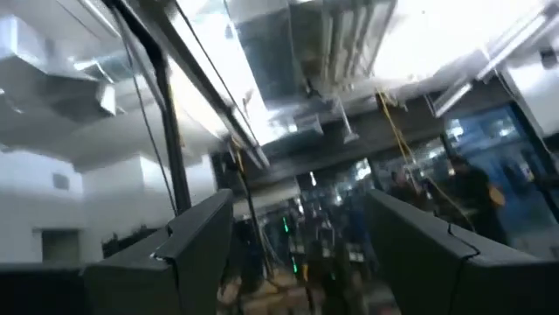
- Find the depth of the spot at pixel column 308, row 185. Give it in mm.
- 4870 millimetres
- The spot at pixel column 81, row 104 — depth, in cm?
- 261.7 centimetres
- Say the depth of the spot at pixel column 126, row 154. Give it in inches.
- 146.1 inches
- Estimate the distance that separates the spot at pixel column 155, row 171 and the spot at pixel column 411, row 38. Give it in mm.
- 3521 millimetres
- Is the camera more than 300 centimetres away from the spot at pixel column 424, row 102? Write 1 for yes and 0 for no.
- 1
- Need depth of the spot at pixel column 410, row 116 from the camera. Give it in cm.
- 479.3 centimetres
